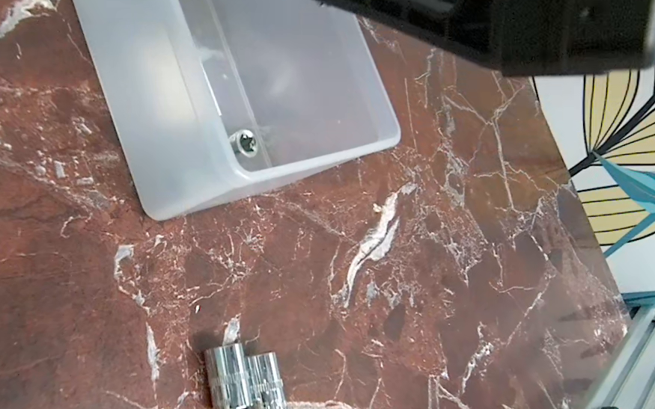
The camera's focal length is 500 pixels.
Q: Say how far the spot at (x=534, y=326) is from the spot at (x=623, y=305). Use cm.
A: 21.2 centimetres
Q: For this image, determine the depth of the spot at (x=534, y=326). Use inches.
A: 18.4 inches
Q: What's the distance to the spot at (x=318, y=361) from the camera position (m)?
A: 0.272 metres
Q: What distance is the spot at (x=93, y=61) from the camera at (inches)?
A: 8.4 inches
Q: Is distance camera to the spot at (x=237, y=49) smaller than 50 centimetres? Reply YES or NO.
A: YES
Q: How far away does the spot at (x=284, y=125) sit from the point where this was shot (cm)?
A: 28.6 centimetres
